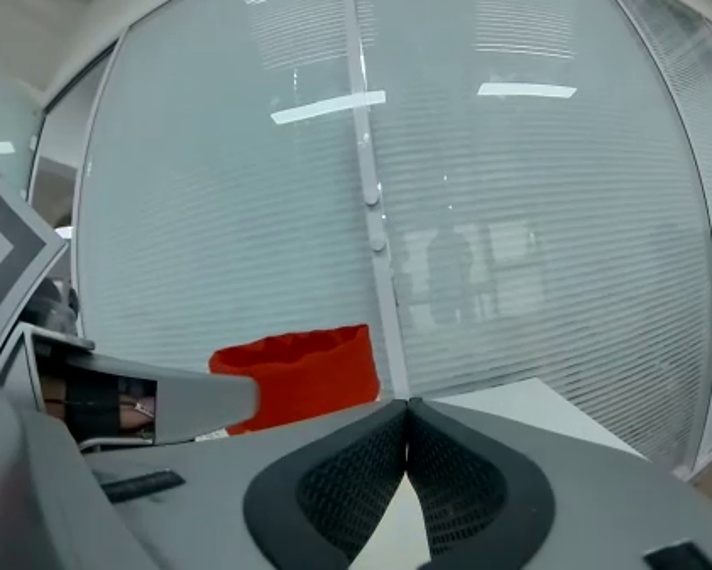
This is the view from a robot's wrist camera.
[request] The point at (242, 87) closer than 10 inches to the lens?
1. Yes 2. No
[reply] 2. No
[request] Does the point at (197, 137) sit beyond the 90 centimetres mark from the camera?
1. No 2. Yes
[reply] 1. No
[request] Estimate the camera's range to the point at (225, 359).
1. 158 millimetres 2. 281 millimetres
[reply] 2. 281 millimetres
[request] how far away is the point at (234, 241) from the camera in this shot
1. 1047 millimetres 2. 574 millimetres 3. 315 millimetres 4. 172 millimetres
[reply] 2. 574 millimetres
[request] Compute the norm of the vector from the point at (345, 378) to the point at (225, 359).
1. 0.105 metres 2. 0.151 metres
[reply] 2. 0.151 metres
